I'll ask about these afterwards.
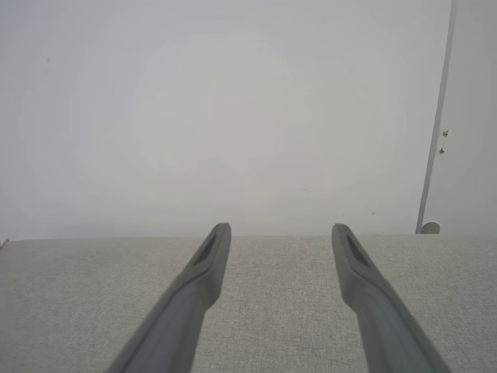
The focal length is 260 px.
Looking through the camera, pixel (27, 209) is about 28 inches away.
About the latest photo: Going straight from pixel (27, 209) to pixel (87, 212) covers 7 inches.
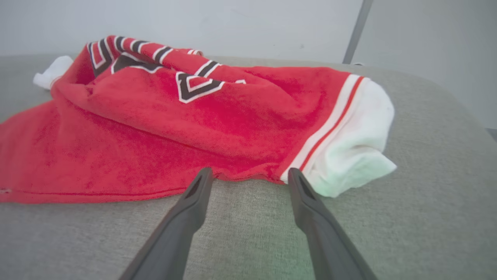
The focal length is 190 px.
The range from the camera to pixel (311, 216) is 3 inches.
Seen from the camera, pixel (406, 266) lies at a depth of 5 inches.
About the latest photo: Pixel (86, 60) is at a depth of 7 inches.
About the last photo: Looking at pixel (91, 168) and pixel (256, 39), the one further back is pixel (256, 39).
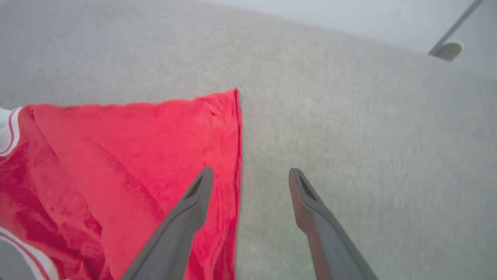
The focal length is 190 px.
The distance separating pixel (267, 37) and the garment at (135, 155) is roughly 9 inches.
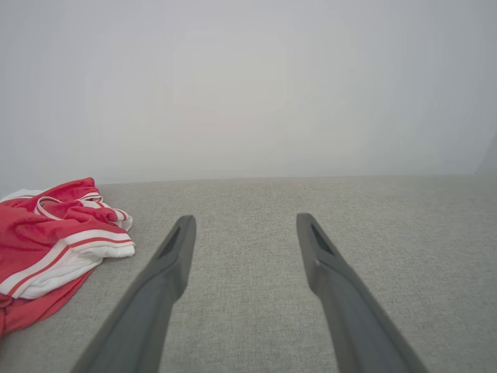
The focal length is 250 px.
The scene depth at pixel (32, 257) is 9 inches.
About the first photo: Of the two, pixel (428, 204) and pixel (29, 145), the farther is pixel (29, 145).
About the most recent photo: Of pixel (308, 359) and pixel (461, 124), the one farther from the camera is pixel (461, 124).
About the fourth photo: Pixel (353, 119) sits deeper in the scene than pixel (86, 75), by 4 inches.
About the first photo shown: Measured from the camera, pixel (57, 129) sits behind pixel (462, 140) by 5 inches.
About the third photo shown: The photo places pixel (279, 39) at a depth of 11 inches.
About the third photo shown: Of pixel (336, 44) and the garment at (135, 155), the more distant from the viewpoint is pixel (336, 44).
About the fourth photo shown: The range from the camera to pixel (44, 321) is 9 inches.
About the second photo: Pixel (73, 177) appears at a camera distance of 6 inches.
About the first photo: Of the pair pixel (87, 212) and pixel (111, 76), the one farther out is pixel (87, 212).
